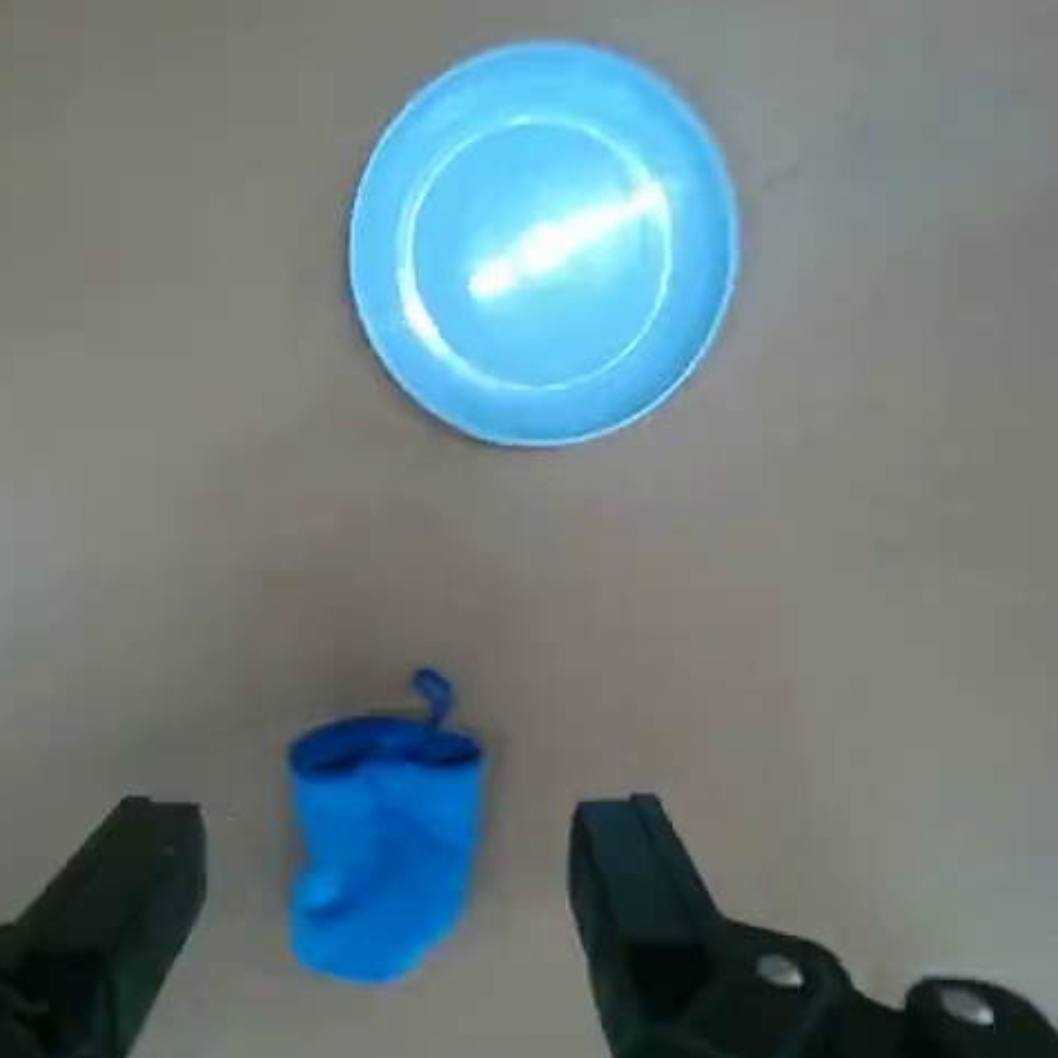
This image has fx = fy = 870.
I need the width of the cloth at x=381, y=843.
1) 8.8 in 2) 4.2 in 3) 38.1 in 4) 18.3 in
2
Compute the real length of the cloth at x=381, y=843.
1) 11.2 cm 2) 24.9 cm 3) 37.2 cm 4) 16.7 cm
4
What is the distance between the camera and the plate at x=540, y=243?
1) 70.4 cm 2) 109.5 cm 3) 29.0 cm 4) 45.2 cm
4
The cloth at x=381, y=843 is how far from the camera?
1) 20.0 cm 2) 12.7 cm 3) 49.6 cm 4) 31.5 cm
3
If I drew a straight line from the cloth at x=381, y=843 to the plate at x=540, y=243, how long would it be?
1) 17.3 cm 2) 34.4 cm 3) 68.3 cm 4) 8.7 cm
2
